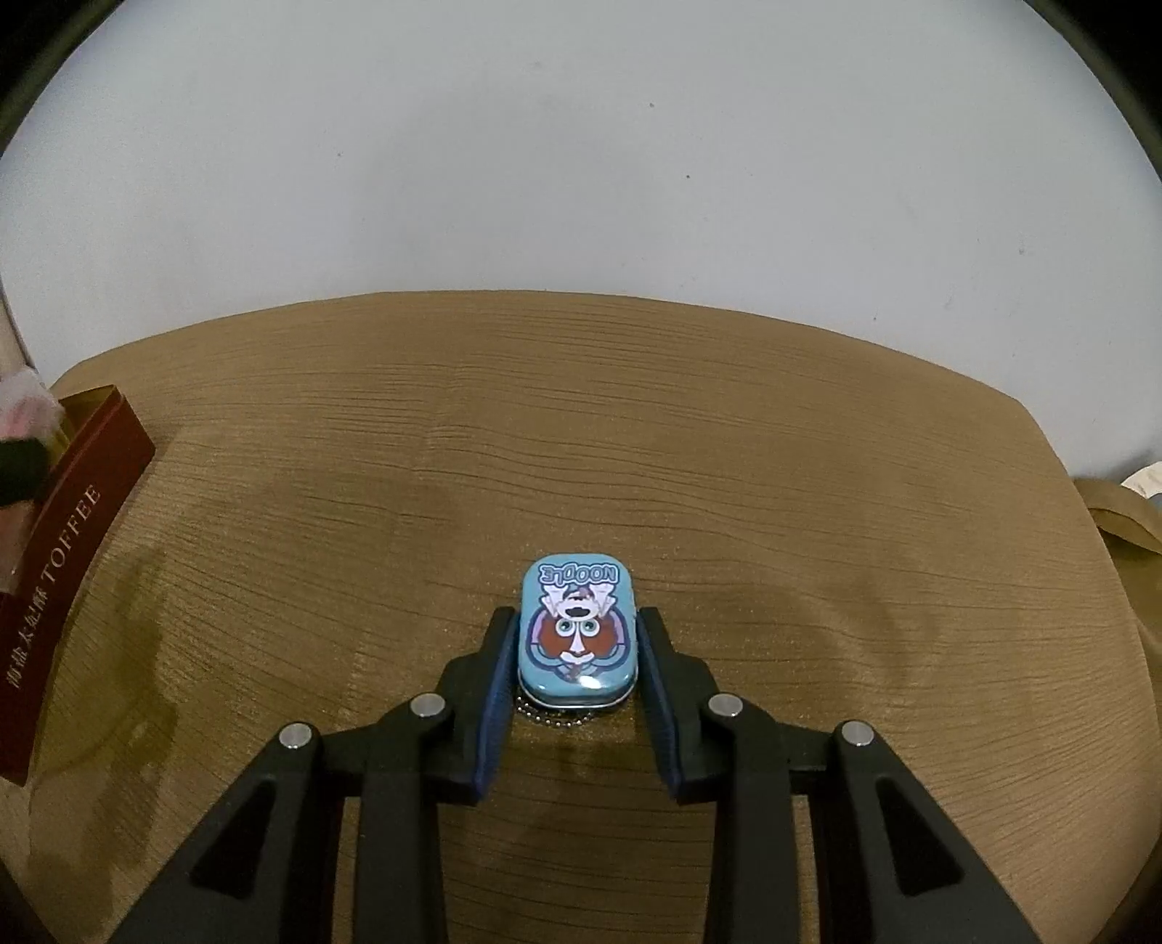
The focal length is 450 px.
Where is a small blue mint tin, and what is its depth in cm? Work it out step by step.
Pixel: (579, 611)
Endpoints: (520, 631), (635, 631)
Span in pixels = 635 - 520 = 115 px
Actual span ≈ 2.9 cm
Depth = focal length · actual span / span in pixels = 450 · 2.9 / 115 = 11.3 cm
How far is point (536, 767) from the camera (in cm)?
11.2
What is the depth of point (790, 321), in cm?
28.7
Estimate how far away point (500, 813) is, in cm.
10.3
